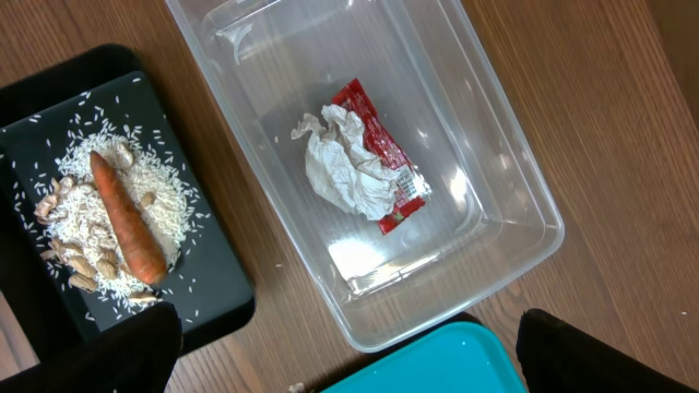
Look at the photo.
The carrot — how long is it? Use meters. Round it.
0.13
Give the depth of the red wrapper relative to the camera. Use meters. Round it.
0.30
